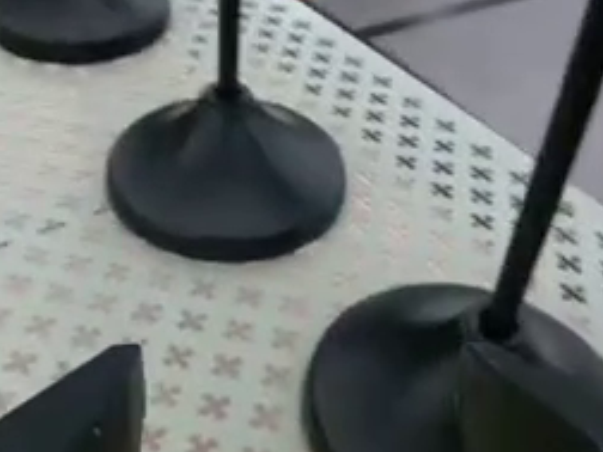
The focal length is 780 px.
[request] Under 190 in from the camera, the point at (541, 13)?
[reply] Yes.
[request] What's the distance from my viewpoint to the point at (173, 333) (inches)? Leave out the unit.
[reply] 7.1
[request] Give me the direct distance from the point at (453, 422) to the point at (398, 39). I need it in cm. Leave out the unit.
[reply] 235.8
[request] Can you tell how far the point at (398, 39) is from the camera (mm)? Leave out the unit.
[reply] 2413
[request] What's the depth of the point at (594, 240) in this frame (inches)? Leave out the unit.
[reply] 8.6
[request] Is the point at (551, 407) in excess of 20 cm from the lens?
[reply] No.
